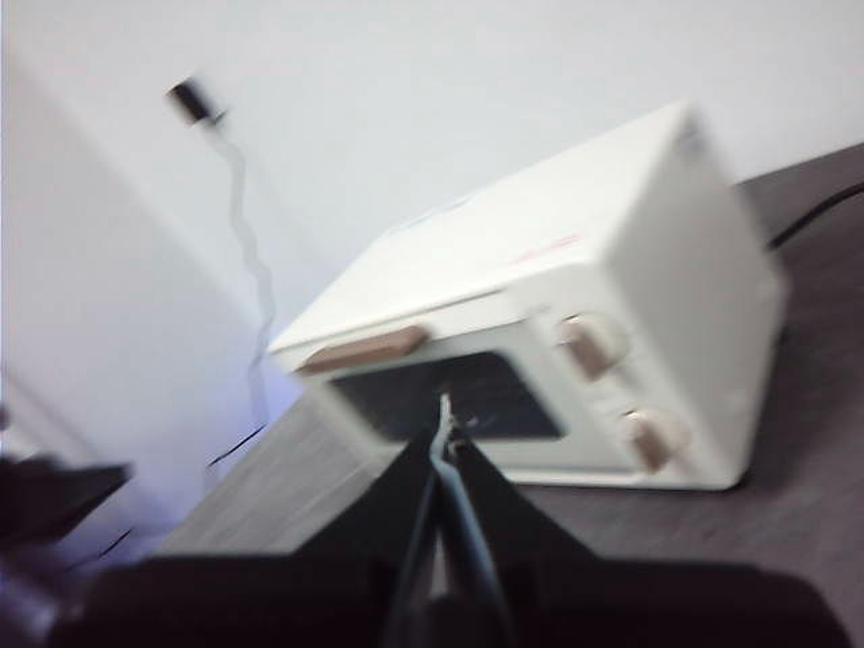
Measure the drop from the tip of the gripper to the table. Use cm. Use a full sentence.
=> The fingertips are 25.9 cm off the table.
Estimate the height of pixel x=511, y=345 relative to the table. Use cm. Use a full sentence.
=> Measured up from the table, pixel x=511, y=345 is at 15.6 cm.
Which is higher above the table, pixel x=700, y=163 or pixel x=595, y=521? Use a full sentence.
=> Of pixel x=700, y=163 and pixel x=595, y=521, pixel x=700, y=163 is higher.
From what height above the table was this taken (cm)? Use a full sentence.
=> The camera is 32.5 cm above the table.
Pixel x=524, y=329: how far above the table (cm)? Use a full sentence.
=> Pixel x=524, y=329 is 16.8 cm above the table.
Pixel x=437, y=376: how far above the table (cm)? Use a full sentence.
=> Measured up from the table, pixel x=437, y=376 is at 14.1 cm.
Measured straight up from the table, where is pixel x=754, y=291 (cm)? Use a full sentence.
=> Pixel x=754, y=291 is 7.2 cm above the table.
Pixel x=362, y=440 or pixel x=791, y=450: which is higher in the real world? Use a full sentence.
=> Of pixel x=362, y=440 and pixel x=791, y=450, pixel x=362, y=440 is higher.
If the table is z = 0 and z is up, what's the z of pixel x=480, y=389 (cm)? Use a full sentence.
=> Measured up from the table, pixel x=480, y=389 is at 12.2 cm.
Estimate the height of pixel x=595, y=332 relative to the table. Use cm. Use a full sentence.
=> Pixel x=595, y=332 is 15.8 cm above the table.
